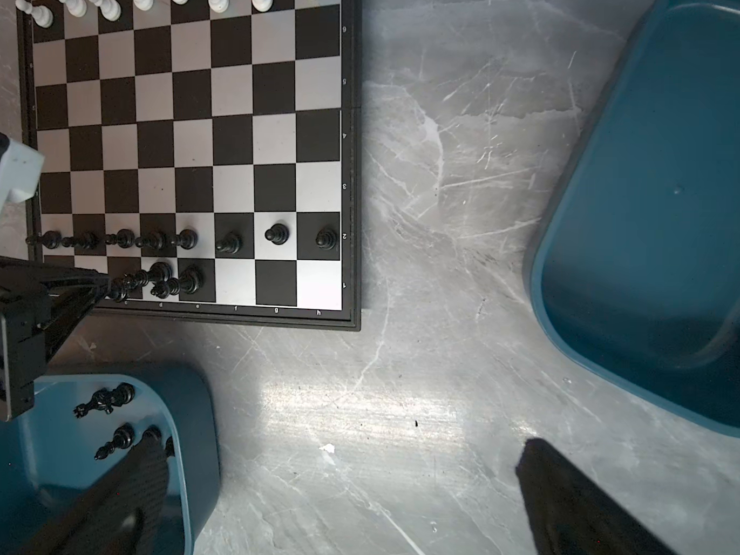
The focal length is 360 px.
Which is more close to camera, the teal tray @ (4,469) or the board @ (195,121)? The board.
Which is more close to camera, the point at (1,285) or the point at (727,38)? The point at (1,285).
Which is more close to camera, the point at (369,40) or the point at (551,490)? The point at (551,490).
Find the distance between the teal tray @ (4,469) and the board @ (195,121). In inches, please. 14.6 inches.
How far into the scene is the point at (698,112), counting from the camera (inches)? 10.0 inches.
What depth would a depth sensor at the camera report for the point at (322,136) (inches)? 10.6 inches.
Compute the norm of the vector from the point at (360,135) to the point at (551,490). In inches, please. 9.3 inches.
